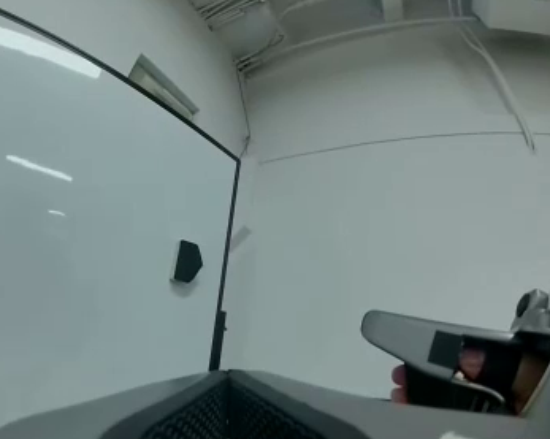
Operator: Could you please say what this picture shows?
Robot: It is an upward-looking view of a room corner with a whiteboard on the left, a dark object stuck to it, pale walls, and part of a gripper and a hand at the lower edge.
Operator: the depth at the point at [325, 192]? Use a full sentence.
Robot: The scene depth at the point at [325, 192] is 140 centimeters.
Operator: The point at [359, 236] or the point at [332, 68]: which one is nearer the camera? Use a full sentence.
Robot: Comparing how far the point at [359, 236] and the point at [332, 68] are from the camera, the nearer is the point at [359, 236].
Operator: Which is closer to where the photo was taken from, the eraser near [189, 262] or the point at [297, 140]? Use a full sentence.
Robot: In this photo, of the eraser near [189, 262] and the point at [297, 140], the one closer to the camera is the eraser near [189, 262].
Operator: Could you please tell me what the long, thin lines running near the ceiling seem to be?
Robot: Pipes or conduits
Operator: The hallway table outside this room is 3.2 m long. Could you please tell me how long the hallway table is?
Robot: 3.2 m
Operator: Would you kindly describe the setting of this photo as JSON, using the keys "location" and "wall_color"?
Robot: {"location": "indoors", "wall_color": "white"}
